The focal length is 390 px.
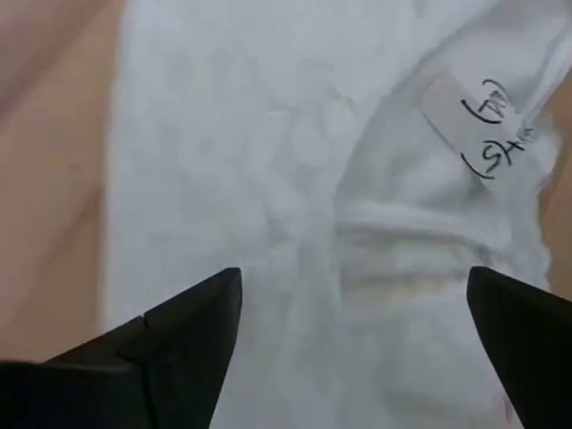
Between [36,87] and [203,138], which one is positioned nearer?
[203,138]

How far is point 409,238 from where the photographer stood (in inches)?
5.02

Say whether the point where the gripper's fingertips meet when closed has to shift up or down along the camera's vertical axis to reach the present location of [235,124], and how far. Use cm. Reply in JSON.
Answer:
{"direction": "up", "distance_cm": 4.8}

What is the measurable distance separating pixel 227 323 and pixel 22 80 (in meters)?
0.141

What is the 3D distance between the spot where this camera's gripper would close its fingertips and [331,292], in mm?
14

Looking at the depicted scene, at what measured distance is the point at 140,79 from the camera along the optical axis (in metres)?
0.138

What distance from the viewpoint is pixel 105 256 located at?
0.161m

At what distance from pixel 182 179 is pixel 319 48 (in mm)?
63

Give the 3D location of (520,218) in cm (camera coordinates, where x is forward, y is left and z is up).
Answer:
(14.2, -9.1, -0.2)

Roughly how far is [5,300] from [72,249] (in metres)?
0.029

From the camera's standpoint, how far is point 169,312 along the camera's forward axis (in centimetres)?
7.8

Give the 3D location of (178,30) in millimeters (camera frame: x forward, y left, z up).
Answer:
(136, 37, 64)

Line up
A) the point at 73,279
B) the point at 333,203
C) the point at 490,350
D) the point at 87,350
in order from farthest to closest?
the point at 73,279, the point at 333,203, the point at 490,350, the point at 87,350

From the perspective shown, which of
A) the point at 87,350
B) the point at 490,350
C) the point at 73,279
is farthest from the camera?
the point at 73,279

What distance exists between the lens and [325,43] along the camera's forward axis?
12.9cm

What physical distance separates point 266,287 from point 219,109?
0.060 metres

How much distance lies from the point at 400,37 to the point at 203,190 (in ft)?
0.282

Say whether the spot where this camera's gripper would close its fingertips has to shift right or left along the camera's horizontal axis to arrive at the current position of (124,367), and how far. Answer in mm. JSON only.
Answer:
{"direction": "left", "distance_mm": 42}

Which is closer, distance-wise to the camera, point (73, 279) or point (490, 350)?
point (490, 350)

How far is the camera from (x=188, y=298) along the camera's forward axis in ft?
0.281

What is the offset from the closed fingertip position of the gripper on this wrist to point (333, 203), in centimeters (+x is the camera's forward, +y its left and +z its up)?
(1.1, 0.4, 2.3)

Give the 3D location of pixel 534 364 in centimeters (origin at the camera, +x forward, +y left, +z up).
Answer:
(7.5, -5.1, -3.1)

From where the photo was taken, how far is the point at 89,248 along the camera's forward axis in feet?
0.525

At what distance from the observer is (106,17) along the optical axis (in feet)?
0.564

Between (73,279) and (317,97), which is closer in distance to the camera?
(317,97)

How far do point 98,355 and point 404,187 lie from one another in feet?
0.329

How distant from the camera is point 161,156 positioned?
13.2 centimetres
